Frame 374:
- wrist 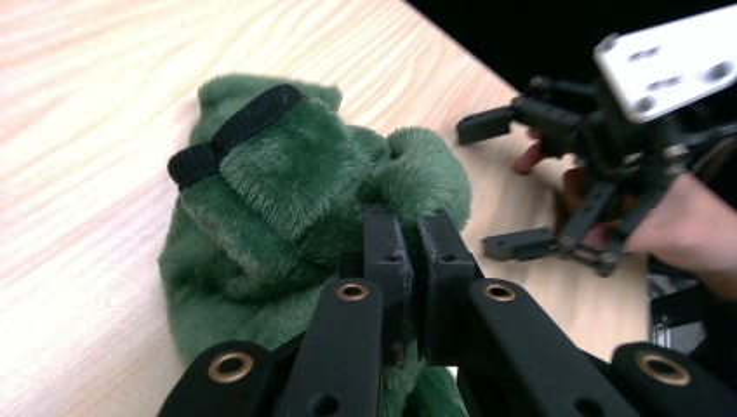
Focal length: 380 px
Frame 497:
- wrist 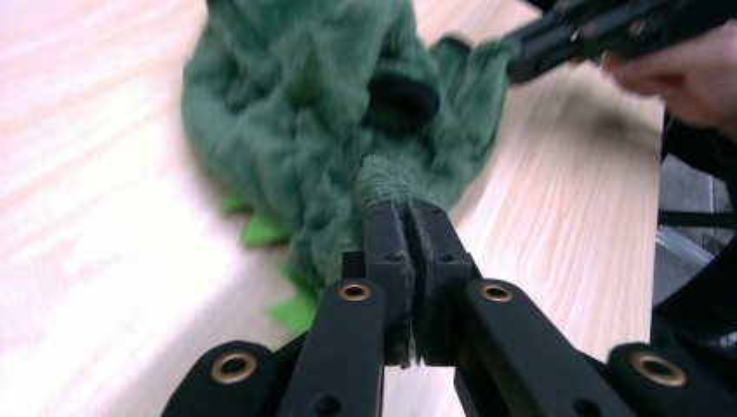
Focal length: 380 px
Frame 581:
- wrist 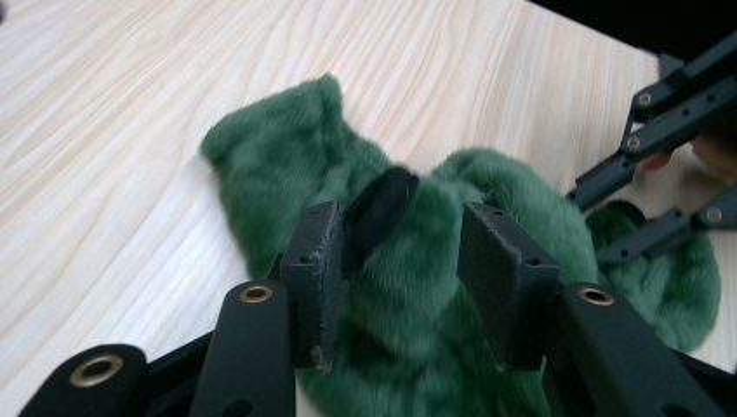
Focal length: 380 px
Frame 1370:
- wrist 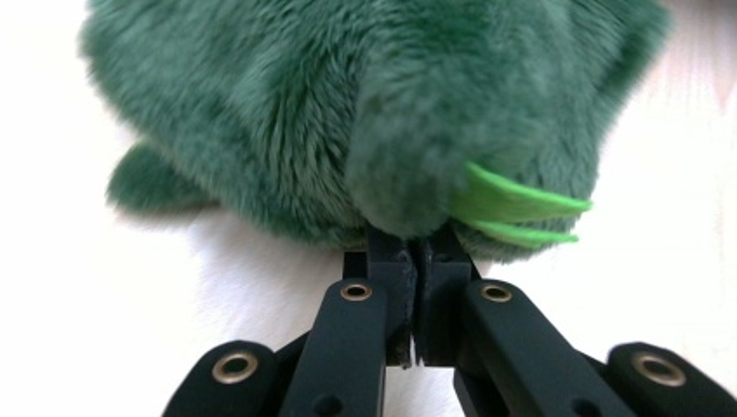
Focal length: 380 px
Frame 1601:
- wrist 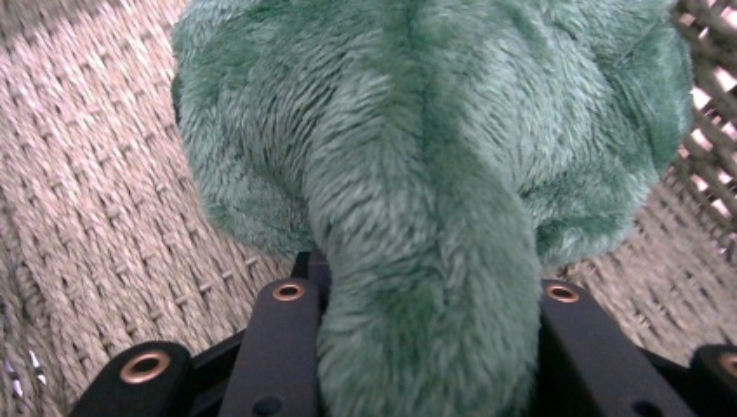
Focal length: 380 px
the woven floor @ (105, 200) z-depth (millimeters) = 165
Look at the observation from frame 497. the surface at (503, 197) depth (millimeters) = 233
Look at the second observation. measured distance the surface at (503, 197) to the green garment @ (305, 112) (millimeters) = 134
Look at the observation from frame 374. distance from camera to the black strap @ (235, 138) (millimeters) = 123
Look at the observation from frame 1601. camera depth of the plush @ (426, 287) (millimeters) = 61
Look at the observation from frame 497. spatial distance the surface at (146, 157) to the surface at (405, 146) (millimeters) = 125
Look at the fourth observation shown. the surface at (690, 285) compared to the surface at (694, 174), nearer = surface at (690, 285)
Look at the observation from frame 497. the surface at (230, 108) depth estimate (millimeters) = 180
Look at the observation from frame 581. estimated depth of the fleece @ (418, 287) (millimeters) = 149
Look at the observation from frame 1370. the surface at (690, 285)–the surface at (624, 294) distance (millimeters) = 26
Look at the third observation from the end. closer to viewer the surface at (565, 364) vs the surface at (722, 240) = surface at (565, 364)
